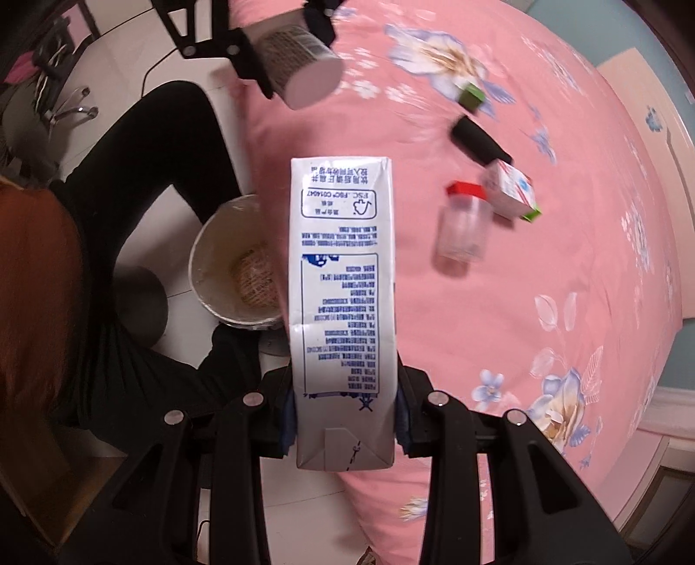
> depth of the tall white milk carton at [342, 304]
0.087 m
> Estimate the camera's range to the point at [325, 241].
0.088 m
> Depth-wise, the point at [354, 181] or the point at [249, 124]: which comes first?
the point at [354, 181]
> Can you tell if the point at [257, 256] is closer to the camera than the point at [306, 200]? Answer yes or no.
no
> Which has the larger distance to the camera, the point at [313, 214] or the point at [527, 184]?
the point at [527, 184]
> Please estimate how far the point at [249, 124] lies from the tall white milk carton at [342, 304].
0.319 m
